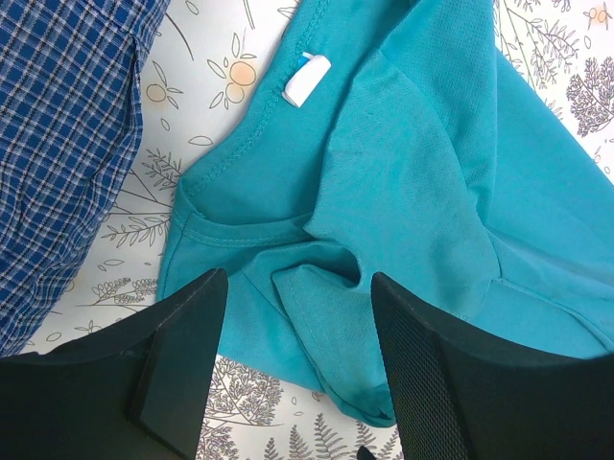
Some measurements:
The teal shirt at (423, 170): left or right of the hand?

right

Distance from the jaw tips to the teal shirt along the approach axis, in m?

about 0.09 meters

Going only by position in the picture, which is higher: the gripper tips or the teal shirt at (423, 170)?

the teal shirt at (423, 170)

